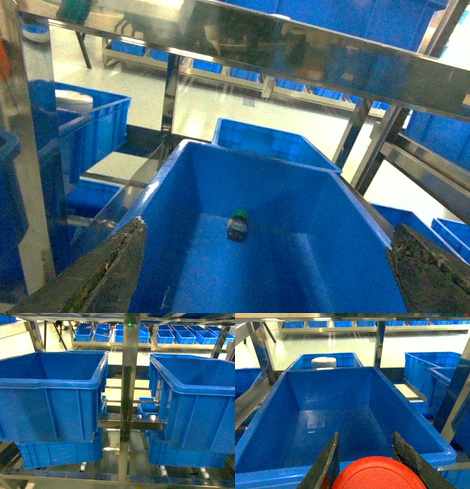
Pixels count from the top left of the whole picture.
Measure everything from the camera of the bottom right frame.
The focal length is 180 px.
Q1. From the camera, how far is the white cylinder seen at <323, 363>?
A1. about 96.7 cm

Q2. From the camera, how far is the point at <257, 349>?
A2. about 95.9 cm

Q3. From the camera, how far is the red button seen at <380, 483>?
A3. about 6.5 cm

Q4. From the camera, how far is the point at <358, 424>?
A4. about 65.1 cm

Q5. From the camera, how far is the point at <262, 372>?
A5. about 105.8 cm

